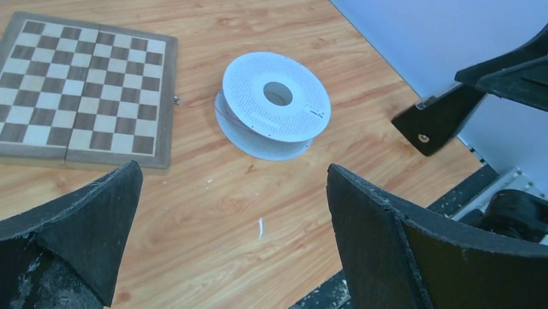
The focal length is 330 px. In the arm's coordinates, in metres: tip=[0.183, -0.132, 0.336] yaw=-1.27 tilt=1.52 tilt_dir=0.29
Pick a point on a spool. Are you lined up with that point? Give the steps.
Spool: pixel (277, 102)
Spot straight below the gripper: (168, 294)
Gap right in the picture ≈ 0.150 m
Gap up in the picture ≈ 0.312 m
Picture right, in the arm's axes = (cos(yaw), sin(yaw)) = (cos(-1.27), sin(-1.27)) = (0.296, -0.955)
Picture up, in the arm's axes = (-sin(yaw), cos(yaw)) = (0.955, 0.296)
Move = gap right × picture right + gap up × picture up = 0.150 × (0.296, -0.955) + 0.312 × (0.955, 0.296) = (0.342, -0.051) m
New position = tip + move = (0.183, -0.132) + (0.342, -0.051) = (0.525, -0.183) m
Length of the move = √(0.342² + (-0.051)²) = 0.346 m
Lined up (within 0.02 m)? 0.346 ≥ 0.02, so no
